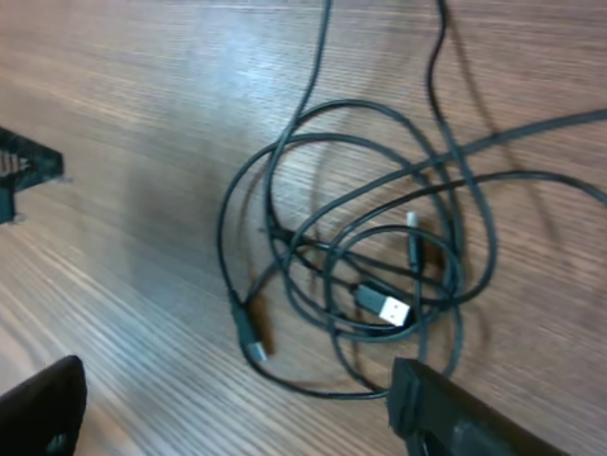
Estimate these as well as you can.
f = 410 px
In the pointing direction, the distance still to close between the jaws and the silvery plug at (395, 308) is 11.1 centimeters.
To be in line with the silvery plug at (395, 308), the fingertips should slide 8.1 centimeters to the right.
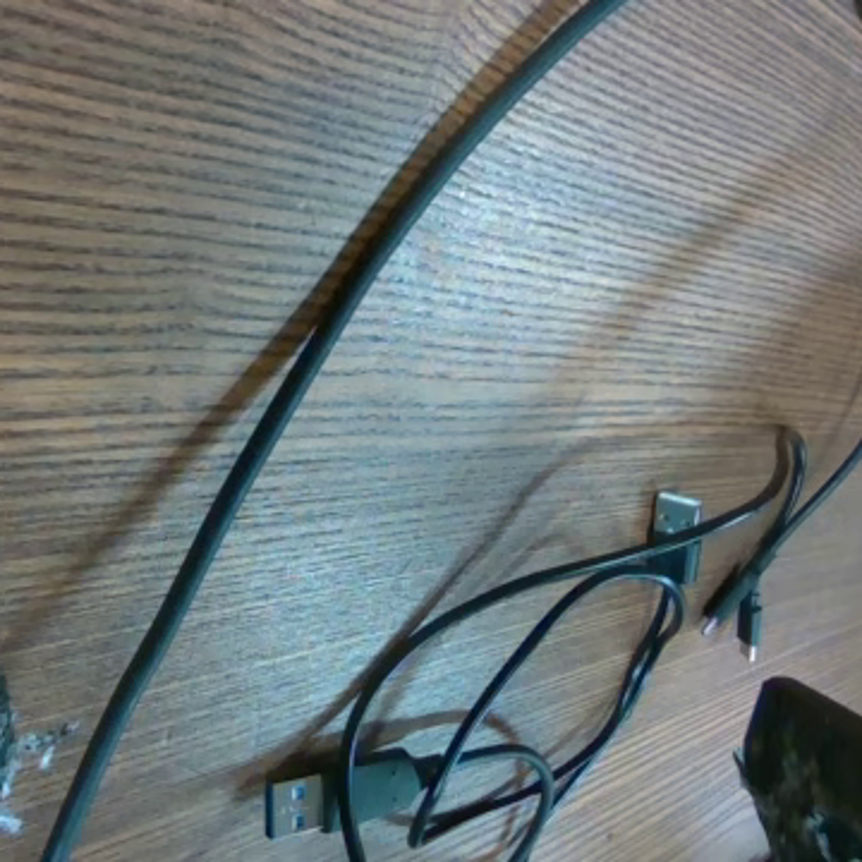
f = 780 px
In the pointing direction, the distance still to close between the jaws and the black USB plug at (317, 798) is 5.6 centimeters.
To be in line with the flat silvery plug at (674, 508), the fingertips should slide 8.7 centimeters to the right.
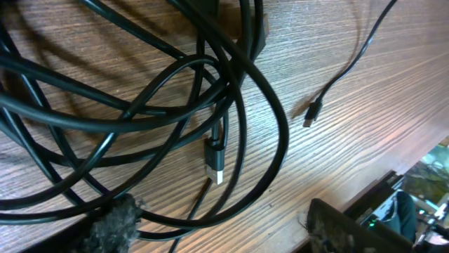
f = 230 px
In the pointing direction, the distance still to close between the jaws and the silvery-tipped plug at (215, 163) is 4.6 centimeters.
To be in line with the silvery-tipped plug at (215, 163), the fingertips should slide 0.5 centimeters to the left.
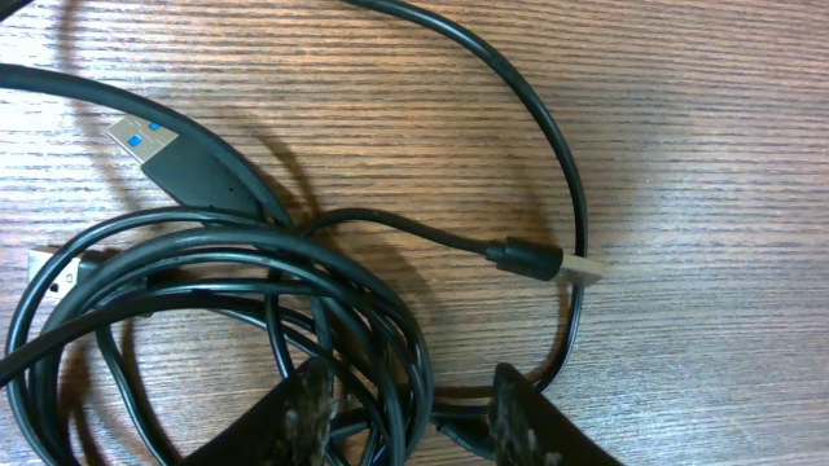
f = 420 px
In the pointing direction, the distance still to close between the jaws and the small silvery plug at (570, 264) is 3.7 centimeters.
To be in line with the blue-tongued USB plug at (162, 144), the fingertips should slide 6.3 centimeters to the left.
